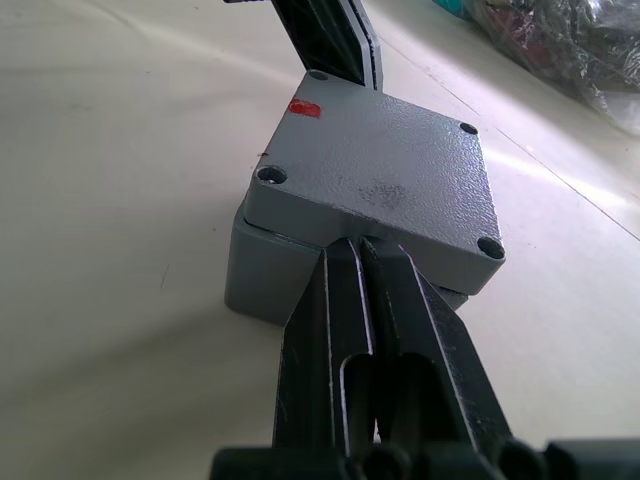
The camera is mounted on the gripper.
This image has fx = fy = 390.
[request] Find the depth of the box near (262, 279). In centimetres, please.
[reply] The camera is 11.5 centimetres from the box near (262, 279).
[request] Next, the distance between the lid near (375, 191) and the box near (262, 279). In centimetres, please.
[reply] Around 4.1 centimetres, point to point.
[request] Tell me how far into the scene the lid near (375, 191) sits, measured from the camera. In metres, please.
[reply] Depth: 0.106 metres.
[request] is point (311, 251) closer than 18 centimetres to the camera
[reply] yes
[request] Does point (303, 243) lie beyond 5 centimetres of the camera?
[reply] yes
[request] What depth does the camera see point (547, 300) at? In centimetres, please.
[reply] About 18.2 centimetres.
